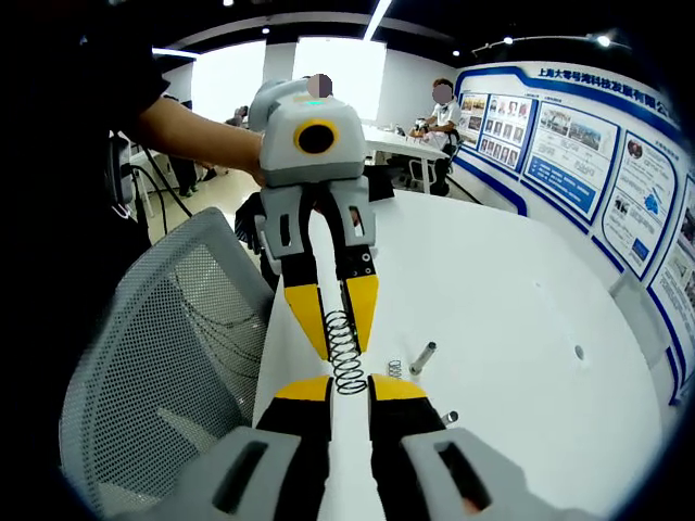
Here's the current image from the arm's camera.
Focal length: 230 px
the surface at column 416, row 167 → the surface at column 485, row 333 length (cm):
223.5
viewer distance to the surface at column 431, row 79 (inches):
121.7
